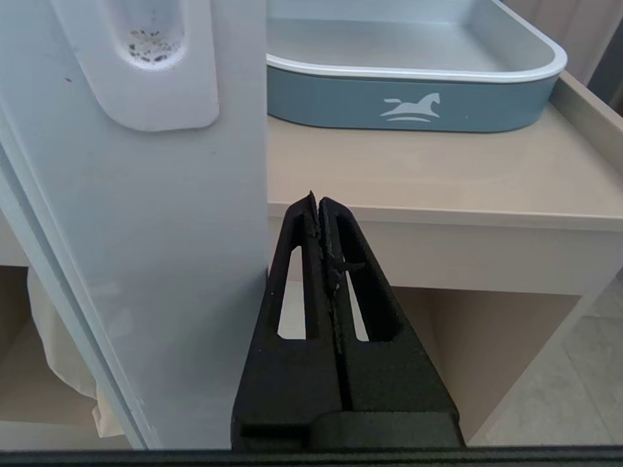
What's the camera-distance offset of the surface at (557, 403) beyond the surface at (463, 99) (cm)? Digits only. 74.9
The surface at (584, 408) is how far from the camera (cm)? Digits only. 114.8
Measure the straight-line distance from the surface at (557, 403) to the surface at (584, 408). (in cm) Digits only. 6.8
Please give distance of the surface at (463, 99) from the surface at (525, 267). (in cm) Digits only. 16.4
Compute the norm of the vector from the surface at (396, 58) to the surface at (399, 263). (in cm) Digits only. 31.1
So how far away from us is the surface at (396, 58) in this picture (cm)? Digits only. 55.8
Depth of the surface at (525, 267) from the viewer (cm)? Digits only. 39.1
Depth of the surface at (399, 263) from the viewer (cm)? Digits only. 38.3
